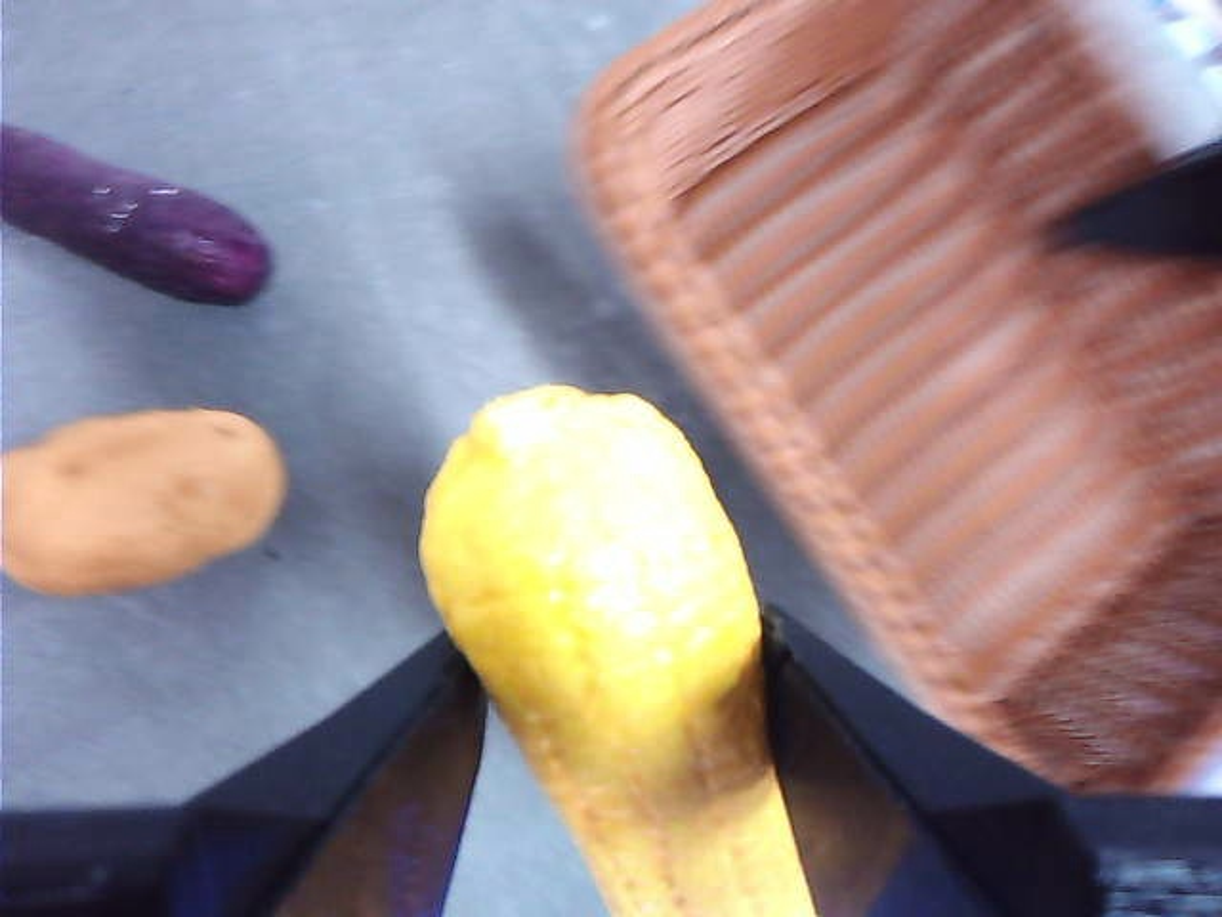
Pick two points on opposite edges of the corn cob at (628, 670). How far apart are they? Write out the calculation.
Real span ≈ 4.4 cm
Opposite edges: (510, 730), (758, 606)
Span in pixels = √((758 - 510)² + (730 - 606)²) = 277 px
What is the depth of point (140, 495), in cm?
28.3
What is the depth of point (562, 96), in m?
0.499
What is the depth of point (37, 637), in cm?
30.3
